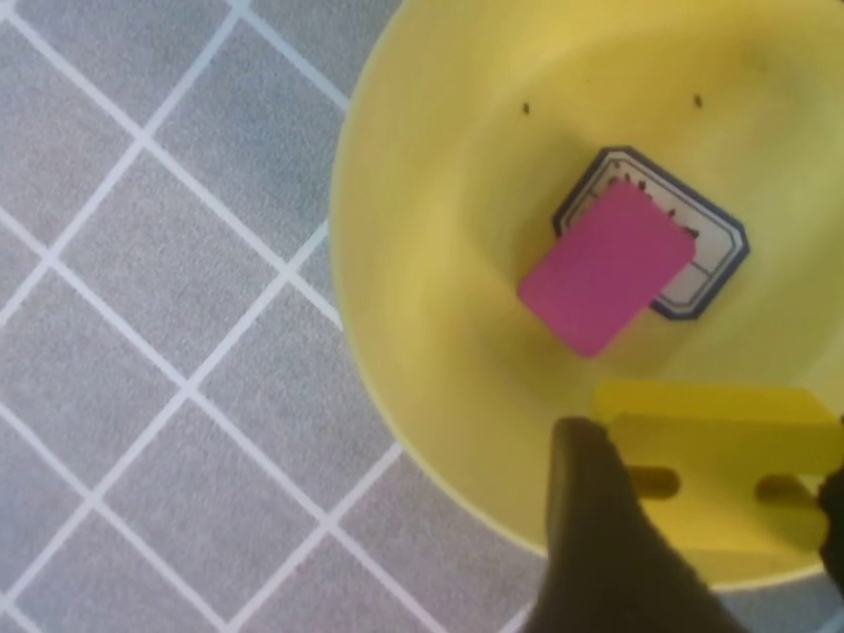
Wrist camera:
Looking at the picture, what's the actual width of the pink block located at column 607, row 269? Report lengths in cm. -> It's about 2 centimetres across.
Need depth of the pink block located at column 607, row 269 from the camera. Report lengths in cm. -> Roughly 16 centimetres.
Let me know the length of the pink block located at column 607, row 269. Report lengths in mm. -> I make the pink block located at column 607, row 269 about 33 millimetres.
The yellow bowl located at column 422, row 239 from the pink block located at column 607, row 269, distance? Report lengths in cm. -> Just about 4 centimetres.
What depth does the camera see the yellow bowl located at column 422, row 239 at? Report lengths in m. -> Roughly 0.17 metres from the viewpoint.
